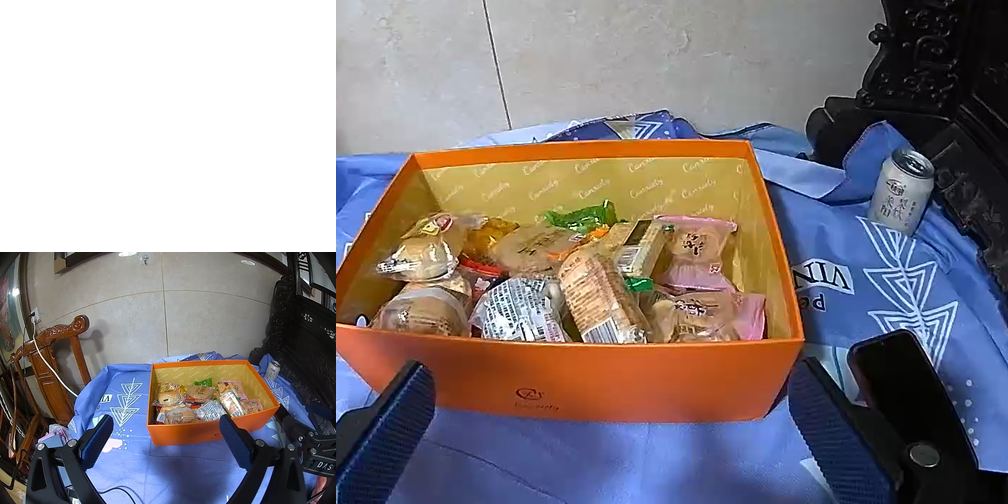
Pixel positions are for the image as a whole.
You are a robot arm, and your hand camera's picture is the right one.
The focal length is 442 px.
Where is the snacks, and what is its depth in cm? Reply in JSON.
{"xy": [568, 281], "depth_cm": 31.2}
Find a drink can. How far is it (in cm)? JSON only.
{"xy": [901, 192], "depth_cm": 40.0}
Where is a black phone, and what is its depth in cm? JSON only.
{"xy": [908, 389], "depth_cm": 30.3}
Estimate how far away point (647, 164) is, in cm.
41.4
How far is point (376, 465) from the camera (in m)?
0.073
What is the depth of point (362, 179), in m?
0.577
